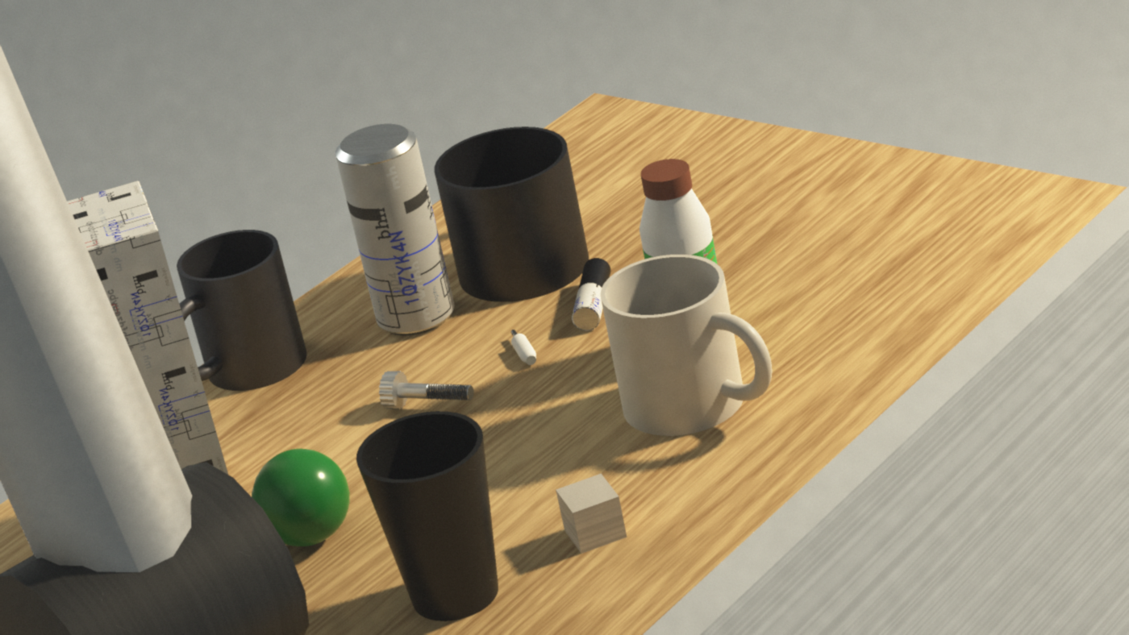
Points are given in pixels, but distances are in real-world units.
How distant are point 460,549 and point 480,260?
1.180ft

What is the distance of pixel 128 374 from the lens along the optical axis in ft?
4.042

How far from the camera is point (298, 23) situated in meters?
4.211

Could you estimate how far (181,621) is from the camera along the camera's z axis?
1.232 metres

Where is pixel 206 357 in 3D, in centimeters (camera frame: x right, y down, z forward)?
(-23.3, 2.6, 168.0)

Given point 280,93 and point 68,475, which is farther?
point 280,93

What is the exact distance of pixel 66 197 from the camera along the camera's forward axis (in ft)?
12.398

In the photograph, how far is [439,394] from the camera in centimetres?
160.5

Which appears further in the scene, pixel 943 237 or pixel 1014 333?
pixel 943 237

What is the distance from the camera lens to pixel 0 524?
158.7 cm

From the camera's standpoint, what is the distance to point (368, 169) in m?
1.638

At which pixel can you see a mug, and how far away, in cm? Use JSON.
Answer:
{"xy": [679, 348], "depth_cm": 150.8}

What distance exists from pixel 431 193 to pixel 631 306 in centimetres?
202.7

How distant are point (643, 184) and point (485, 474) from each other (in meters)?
0.260

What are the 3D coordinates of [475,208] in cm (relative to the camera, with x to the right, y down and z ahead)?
(-5.8, -7.2, 168.8)

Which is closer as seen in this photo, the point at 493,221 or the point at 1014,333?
the point at 1014,333

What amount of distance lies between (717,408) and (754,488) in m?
0.077

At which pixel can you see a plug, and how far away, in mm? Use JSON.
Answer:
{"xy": [523, 348], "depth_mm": 1640}

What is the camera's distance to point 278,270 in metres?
1.661
